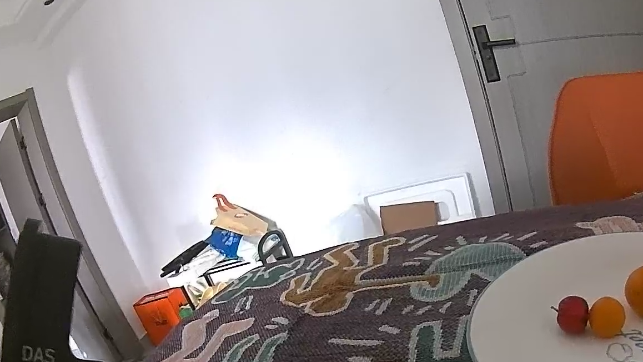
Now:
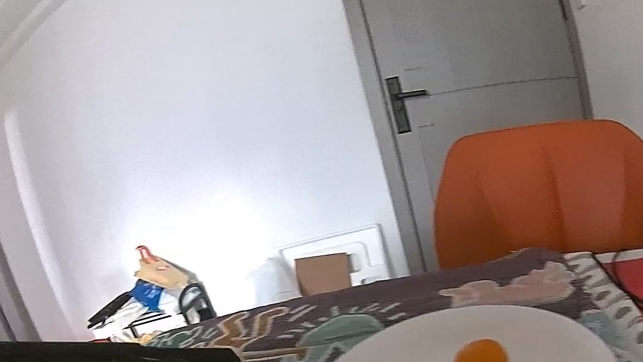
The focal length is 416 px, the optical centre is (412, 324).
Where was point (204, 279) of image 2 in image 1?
[283, 227]
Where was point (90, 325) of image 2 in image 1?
[164, 274]
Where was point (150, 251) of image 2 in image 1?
[228, 199]
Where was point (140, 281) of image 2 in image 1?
[217, 228]
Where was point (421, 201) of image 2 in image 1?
[511, 150]
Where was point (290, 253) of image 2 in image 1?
[375, 201]
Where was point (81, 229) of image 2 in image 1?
[153, 180]
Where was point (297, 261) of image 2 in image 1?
[382, 208]
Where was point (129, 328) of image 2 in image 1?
[204, 276]
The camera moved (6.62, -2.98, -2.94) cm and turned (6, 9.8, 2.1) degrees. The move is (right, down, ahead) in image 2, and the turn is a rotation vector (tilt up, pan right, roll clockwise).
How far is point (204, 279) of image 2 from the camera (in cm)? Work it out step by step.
Same point in image 1: (283, 227)
Lens distortion: too large to triangulate
Depth ≈ 187.8 cm
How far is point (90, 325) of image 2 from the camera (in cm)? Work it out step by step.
Same point in image 1: (164, 274)
Lens distortion: too large to triangulate
Depth ≈ 166.6 cm
